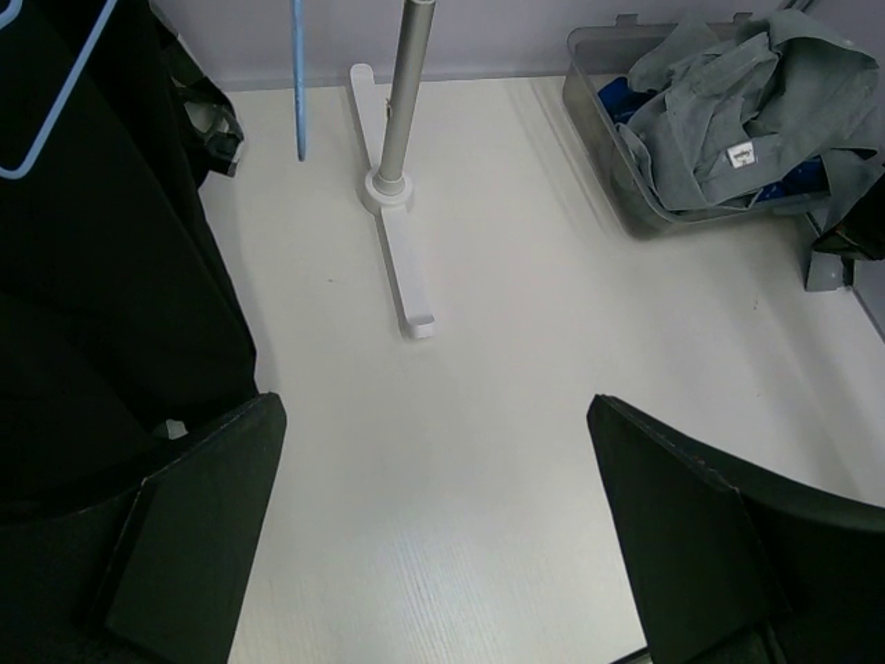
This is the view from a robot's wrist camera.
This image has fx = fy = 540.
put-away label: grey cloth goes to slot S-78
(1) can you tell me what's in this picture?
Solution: a view past two dark gripper fingers of a pale surface with a pole on a white foot, black fabric on the left and a bin of grey cloth at the upper right.
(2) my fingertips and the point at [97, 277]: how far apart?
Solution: 10.3 inches
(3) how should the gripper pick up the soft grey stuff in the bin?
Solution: pinch a loose fold of the cloth and lift it slowly so it doesn't snag on the bin or drag other things out.
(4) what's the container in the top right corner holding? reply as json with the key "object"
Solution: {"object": "grey fabric"}
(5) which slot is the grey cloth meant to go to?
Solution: slot S-78
